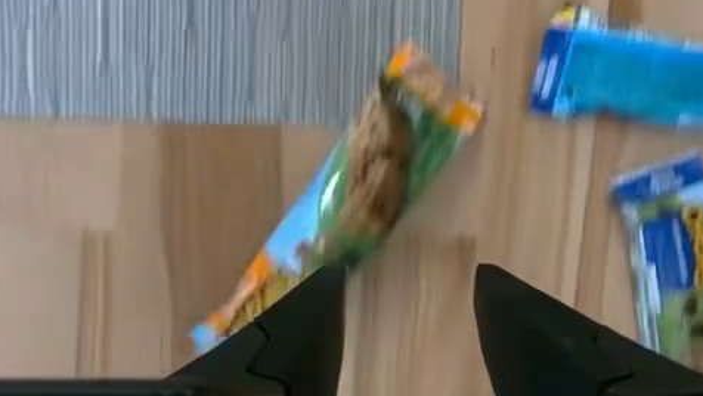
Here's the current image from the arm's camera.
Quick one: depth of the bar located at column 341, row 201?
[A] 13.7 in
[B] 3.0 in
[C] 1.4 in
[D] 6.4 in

D

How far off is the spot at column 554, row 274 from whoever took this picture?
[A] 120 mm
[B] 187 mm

B

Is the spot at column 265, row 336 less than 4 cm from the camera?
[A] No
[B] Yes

A

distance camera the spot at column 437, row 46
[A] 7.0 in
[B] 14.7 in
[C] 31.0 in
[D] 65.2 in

A

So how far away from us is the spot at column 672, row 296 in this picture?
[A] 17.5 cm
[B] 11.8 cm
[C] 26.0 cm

A

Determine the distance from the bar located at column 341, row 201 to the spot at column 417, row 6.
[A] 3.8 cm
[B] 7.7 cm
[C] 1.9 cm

B

